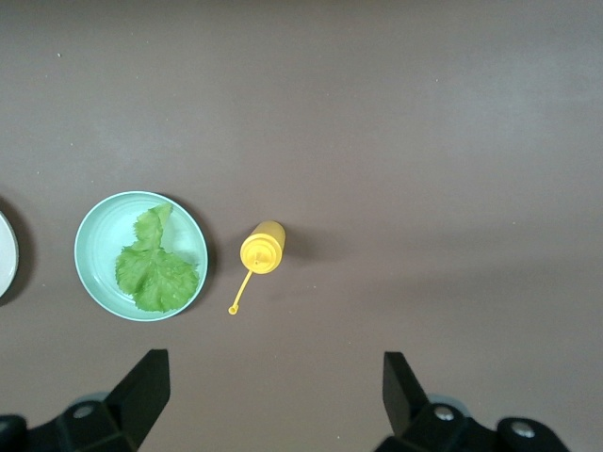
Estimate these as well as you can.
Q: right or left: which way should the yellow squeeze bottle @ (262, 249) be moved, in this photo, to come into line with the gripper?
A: right
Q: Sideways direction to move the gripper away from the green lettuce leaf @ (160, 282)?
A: right
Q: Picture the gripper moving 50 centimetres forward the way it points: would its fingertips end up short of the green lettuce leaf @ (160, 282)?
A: No.
